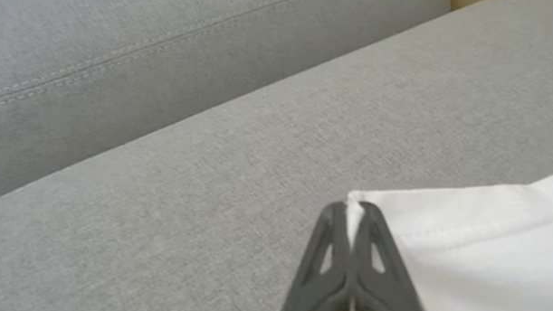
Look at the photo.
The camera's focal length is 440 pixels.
What's the depth to the surface at x=485, y=108? A rough figure will do. Answer: 254 millimetres
Need depth of the surface at x=79, y=303 from the camera. A rough figure will do. Answer: 196 millimetres
Need to know the nearer one: the surface at x=275, y=174 or the surface at x=191, y=23. Answer: the surface at x=275, y=174
Roughly how far is the surface at x=275, y=174 from the surface at x=501, y=83 in the actual scene? A rough figure will do. Answer: 160 millimetres
Need depth of the surface at x=49, y=108 from the camera. A rough figure will do. Answer: 357 millimetres
i need the depth for the surface at x=501, y=83
A rough figure will do. Answer: 269 millimetres
